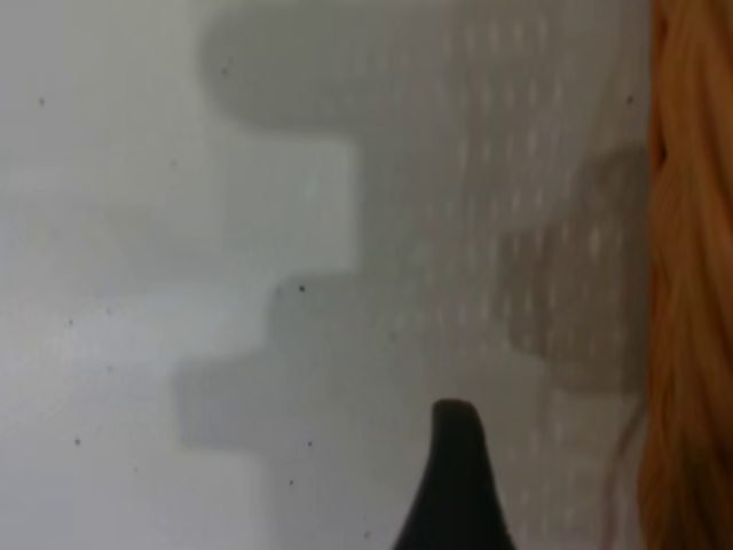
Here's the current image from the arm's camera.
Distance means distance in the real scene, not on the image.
As the crow flies, the point at (x=96, y=379) to the point at (x=339, y=181) is 81 mm.
distance from the point at (x=140, y=30) to the point at (x=88, y=387) is roughly 90 mm
The scene depth at the point at (x=88, y=387) is 182 mm.
